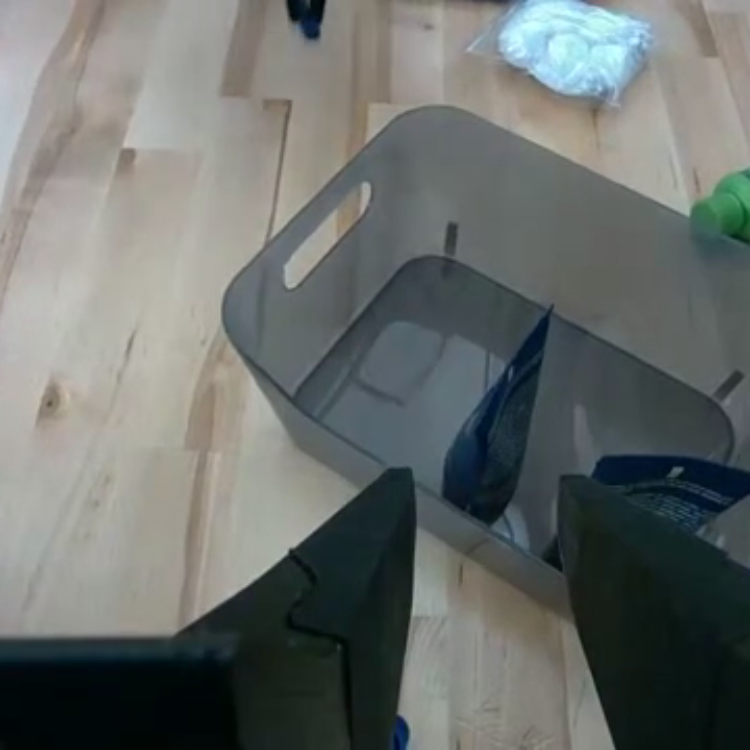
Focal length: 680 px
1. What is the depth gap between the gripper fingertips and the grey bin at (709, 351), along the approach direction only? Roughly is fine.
Roughly 18 cm ahead of the tips.
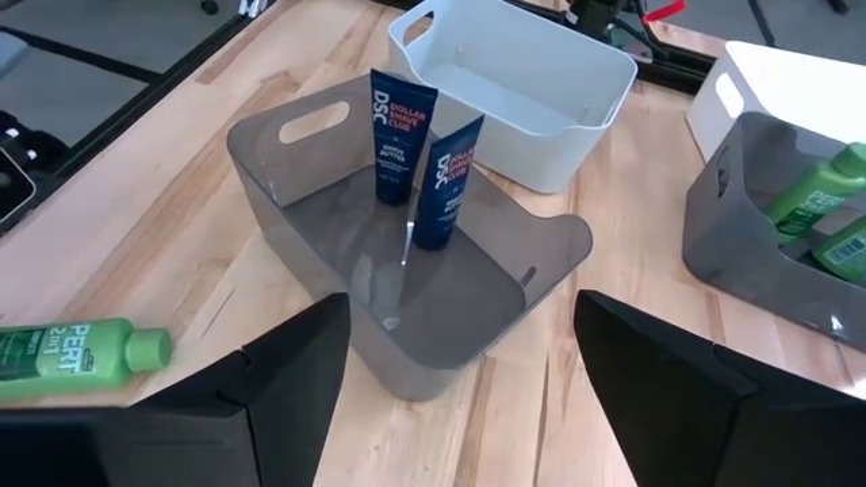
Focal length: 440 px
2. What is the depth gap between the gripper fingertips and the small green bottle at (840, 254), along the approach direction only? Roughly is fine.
Roughly 24 cm ahead of the tips.
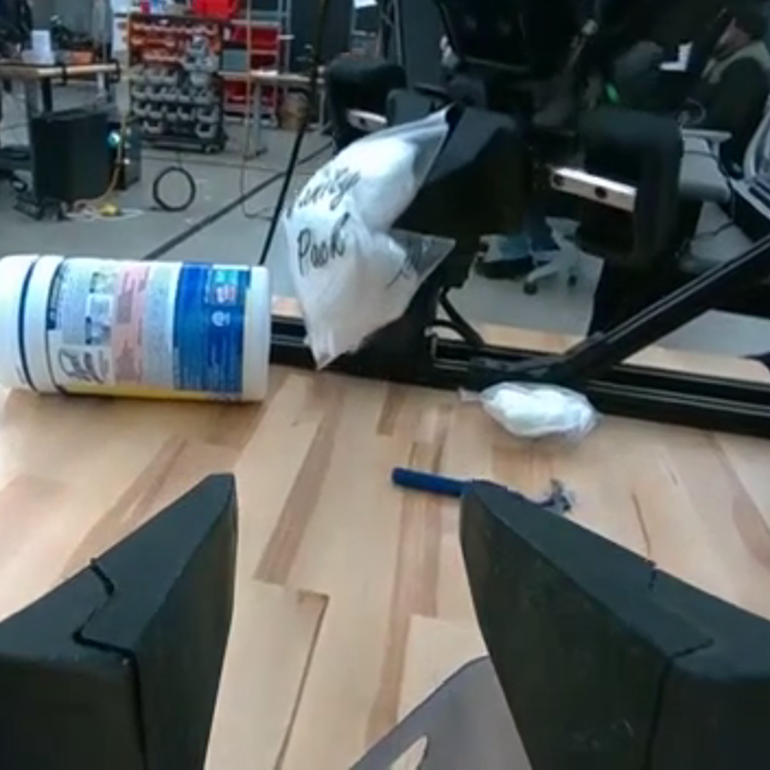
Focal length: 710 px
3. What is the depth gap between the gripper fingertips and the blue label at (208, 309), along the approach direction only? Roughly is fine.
Roughly 41 cm ahead of the tips.
